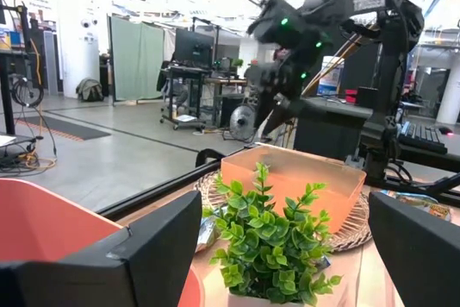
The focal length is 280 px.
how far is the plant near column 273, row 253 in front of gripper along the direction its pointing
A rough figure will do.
8 cm from the fingertips.
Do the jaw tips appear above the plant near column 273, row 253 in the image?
Yes.
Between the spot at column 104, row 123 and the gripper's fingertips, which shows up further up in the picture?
The spot at column 104, row 123 is further up in the picture.
